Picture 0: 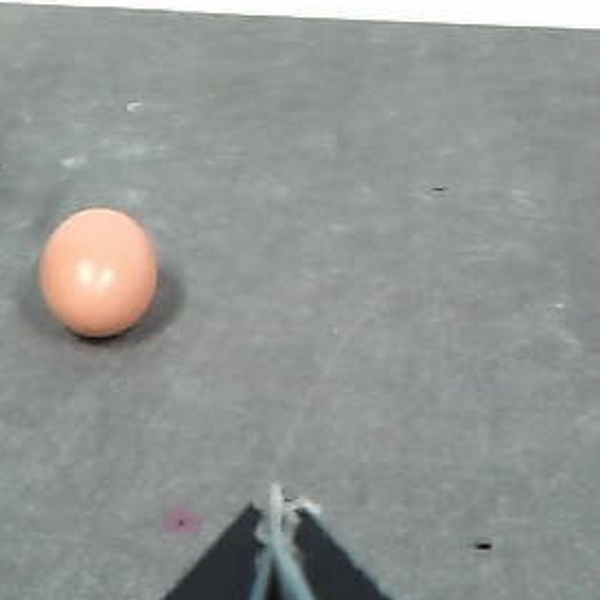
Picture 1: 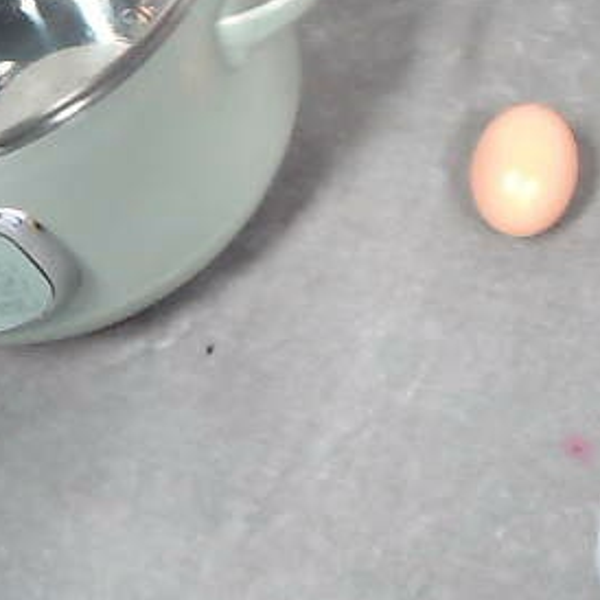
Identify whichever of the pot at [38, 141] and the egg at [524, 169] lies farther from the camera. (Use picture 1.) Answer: the egg
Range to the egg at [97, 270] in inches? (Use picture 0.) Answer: 14 in
